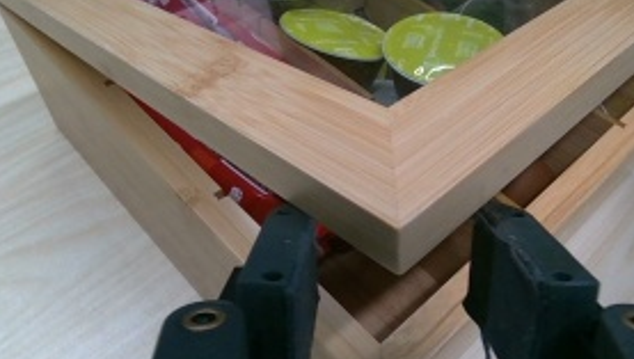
camera to the spot at column 49, row 154 longer than camera to the raised lid at column 390, row 158? Reply YES or NO. -> YES.
how far the spot at column 24, row 142 from the raised lid at column 390, row 158
Measure in inches. Just the number. -> 10
Give me the range from the camera to the spot at column 149, row 266. Measure in inches. Just the number. -> 9
Camera-to-spot at column 24, row 142 range? Measure in inches. Just the number. -> 11
What's the depth to the spot at column 573, row 270? Measure in inches. Just the number. -> 3
What is the distance between the camera and the spot at column 346, row 181? Measure in inches. Just the number. -> 3
which is nearer, the spot at column 94, row 74 or the spot at column 49, row 108 -> spot at column 94, row 74
